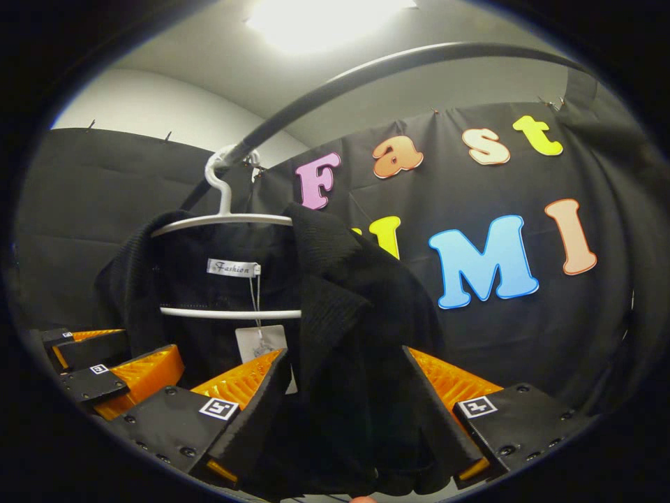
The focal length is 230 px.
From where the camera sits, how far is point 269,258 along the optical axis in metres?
0.205

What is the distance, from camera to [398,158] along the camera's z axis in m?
0.817

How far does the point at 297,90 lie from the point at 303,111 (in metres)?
2.056

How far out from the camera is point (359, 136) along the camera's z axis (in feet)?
3.092

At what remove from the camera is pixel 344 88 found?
12.2cm

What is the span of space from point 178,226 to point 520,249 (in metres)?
0.811

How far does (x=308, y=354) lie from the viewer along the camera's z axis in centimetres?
11.6

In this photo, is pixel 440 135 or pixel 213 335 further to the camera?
pixel 440 135

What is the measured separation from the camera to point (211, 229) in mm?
194

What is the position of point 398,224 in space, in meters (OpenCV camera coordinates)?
(0.223, -0.108, 0.754)

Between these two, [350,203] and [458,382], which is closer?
[458,382]

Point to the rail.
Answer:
(351, 73)

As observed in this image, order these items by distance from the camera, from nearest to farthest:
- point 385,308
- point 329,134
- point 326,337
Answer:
point 326,337, point 385,308, point 329,134

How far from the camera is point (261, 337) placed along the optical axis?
185 mm

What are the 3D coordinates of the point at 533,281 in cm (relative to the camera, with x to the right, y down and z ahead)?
(61.0, 10.0, 47.5)

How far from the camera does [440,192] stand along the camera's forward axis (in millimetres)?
704

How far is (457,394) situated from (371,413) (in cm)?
9.1

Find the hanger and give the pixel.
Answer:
[225, 220]

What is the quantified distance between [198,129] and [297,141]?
113.8 cm
